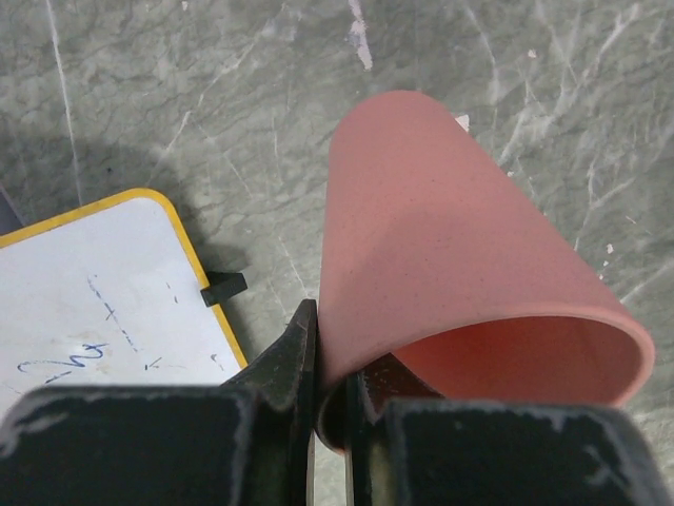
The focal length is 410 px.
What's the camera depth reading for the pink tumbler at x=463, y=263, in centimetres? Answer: 9.0 centimeters
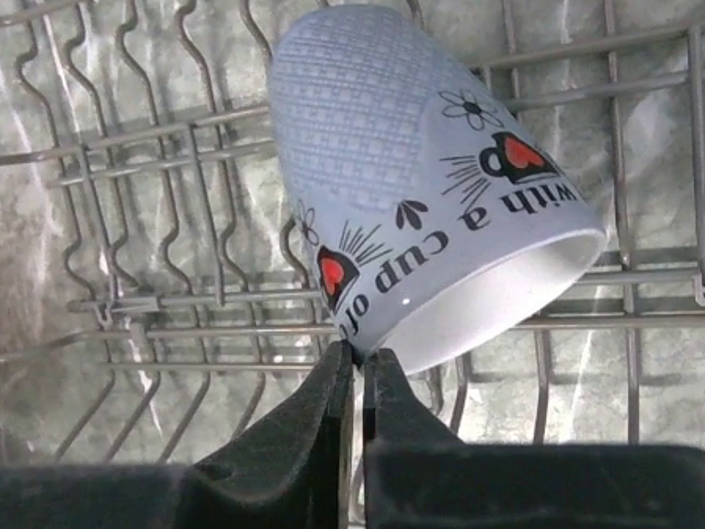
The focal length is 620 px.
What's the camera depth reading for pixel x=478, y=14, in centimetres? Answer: 19.5 centimeters
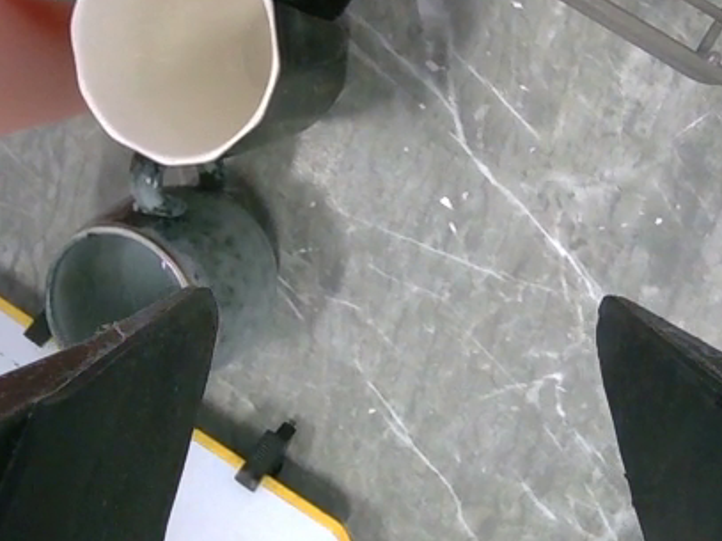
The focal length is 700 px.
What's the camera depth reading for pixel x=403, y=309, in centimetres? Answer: 37.0 centimeters
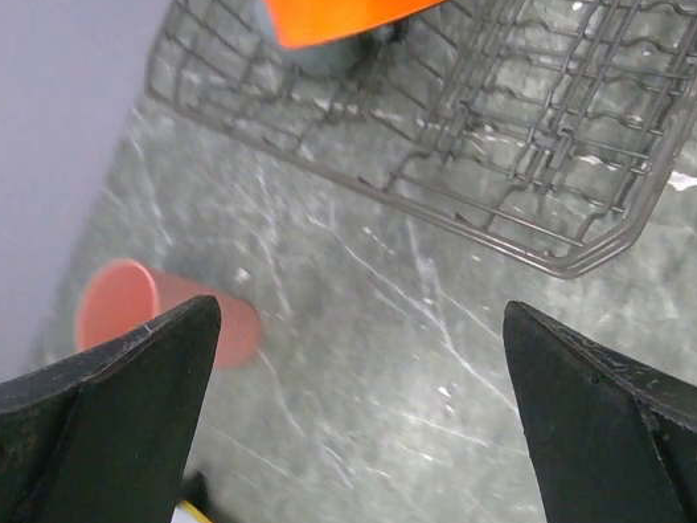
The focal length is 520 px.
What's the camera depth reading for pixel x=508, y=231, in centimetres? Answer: 37.9 centimeters
